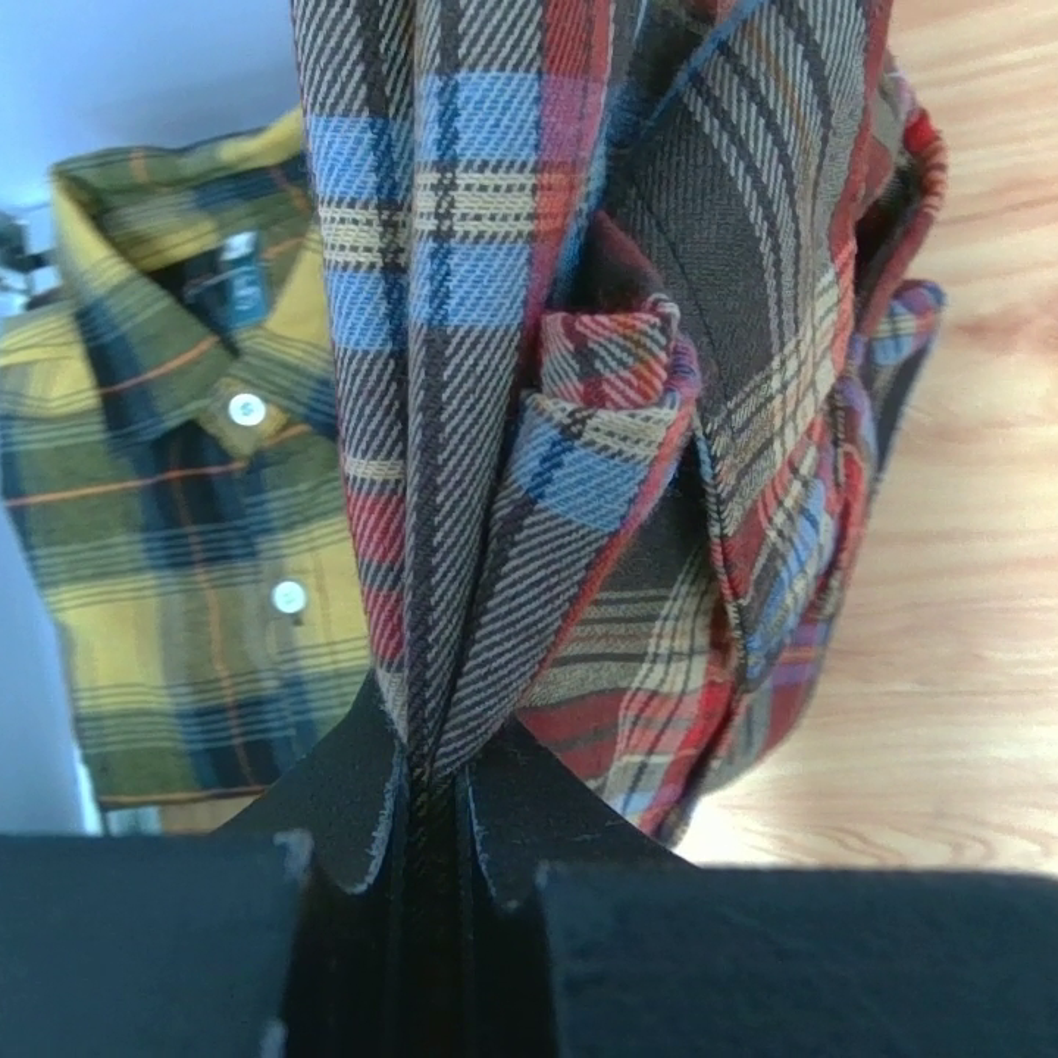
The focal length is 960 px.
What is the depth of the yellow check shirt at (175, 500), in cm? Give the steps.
Physical size ≈ 26.1 cm
Edges: (136, 147), (208, 798)
Size in pixels = √((208 − 136)² + (798 − 147)²) = 655 px
Depth = focal length × physical size / size in pixels = 960 × 26.1 / 655 = 38.3 cm
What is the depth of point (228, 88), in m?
0.385
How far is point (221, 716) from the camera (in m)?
0.384
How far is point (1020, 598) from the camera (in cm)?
33.7
